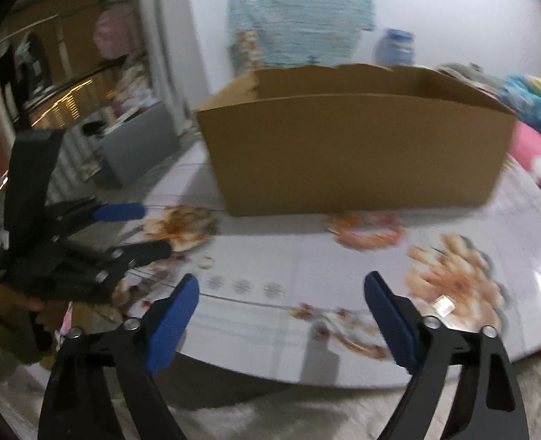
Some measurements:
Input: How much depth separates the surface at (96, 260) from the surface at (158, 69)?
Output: 1259 millimeters
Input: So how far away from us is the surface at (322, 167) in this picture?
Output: 174 millimeters
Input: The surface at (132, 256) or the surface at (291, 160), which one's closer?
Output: the surface at (132, 256)
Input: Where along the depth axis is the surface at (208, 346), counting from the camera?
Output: 140 millimeters
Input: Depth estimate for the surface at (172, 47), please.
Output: 1289 millimeters
